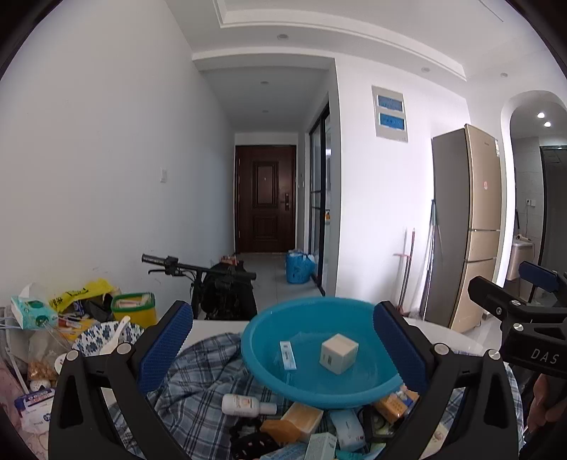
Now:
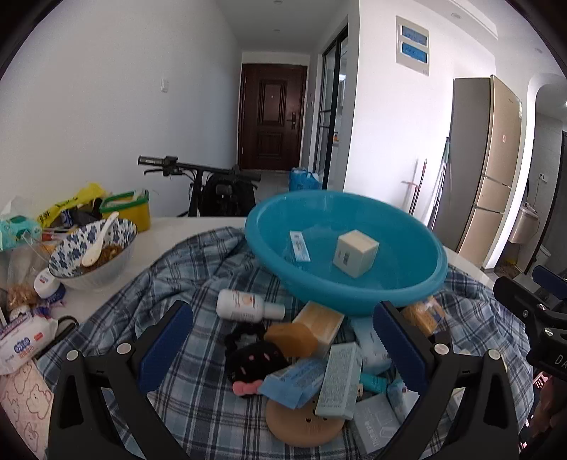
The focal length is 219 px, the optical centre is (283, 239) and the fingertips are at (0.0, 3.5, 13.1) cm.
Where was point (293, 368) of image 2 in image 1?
[281, 451]
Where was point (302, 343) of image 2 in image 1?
[288, 433]
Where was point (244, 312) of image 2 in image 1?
[243, 411]
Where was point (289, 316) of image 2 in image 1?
[281, 410]
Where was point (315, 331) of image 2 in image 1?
[299, 425]
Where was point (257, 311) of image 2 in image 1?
[254, 410]
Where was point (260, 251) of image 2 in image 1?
[253, 368]
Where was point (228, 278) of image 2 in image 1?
[230, 383]
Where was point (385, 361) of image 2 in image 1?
[358, 442]
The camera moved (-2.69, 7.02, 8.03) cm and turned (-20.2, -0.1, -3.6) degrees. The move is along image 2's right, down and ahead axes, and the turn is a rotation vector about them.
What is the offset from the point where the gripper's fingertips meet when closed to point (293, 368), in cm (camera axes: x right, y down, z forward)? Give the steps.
Match in image 1: (281, 451)
Lens distortion: too large to triangulate
Estimated depth ≈ 18.4 cm
Right of the camera ≈ 1.0 cm
Down from the camera ≈ 12.6 cm
Offset = (right, down, depth) - fingertips = (1.0, 12.6, 18.4) - (0.0, 3.5, 13.1) = (1.0, 9.1, 5.3) cm
Between the fingers? no
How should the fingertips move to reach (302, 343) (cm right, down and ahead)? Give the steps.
Match in image 1: (288, 433)
Lens distortion: too large to triangulate
Estimated depth ≈ 21.0 cm
Right of the camera ≈ 2.0 cm
Down from the camera ≈ 10.9 cm
Offset = (right, down, depth) - fingertips = (2.0, 10.9, 21.0) - (0.0, 3.5, 13.1) = (2.0, 7.4, 7.9) cm
Between the fingers? no
